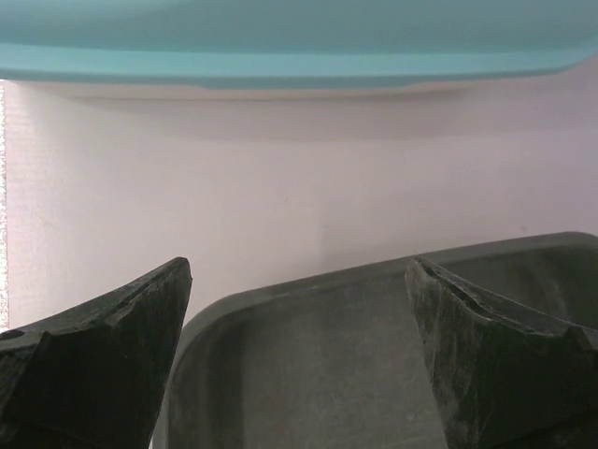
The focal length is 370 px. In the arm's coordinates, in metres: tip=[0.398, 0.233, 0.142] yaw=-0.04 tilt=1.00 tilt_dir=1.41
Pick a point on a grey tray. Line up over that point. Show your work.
Grey tray: pixel (306, 364)
Where the gripper would land: (266, 263)
Offset right in the image ≈ 0.030 m
Offset up in the image ≈ -0.076 m
Image right, in the arm's axes = (cos(yaw), sin(yaw)) = (cos(-0.04), sin(-0.04)) = (0.999, -0.040)
Image up, in the arm's axes = (-sin(yaw), cos(yaw)) = (0.040, 0.999)
Move = offset right · image right + offset up · image up = 0.030 · (0.999, -0.040) + (-0.076) · (0.040, 0.999) = (0.027, -0.077) m
Target = tip + move = (0.398, 0.233) + (0.027, -0.077) = (0.425, 0.156) m
Distance to move = √(0.027² + (-0.077)²) = 0.082 m
Lined up to begin with (within 0.02 m)? 0.082 ≥ 0.02, so no
